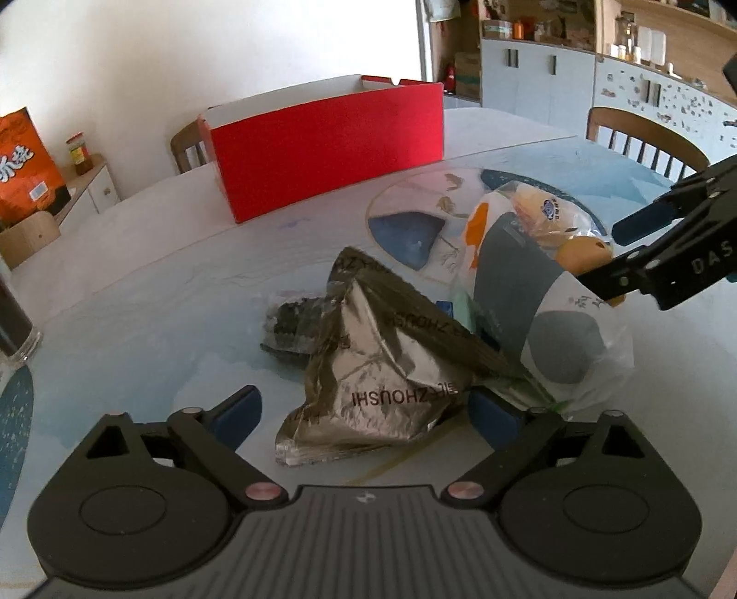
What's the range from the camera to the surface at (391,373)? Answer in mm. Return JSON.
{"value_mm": 123}
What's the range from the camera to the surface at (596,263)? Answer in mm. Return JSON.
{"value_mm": 167}
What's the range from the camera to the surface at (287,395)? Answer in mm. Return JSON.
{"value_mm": 184}
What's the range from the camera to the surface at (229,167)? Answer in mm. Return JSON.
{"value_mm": 298}
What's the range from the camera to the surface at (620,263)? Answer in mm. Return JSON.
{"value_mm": 128}
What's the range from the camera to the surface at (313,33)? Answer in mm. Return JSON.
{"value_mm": 937}
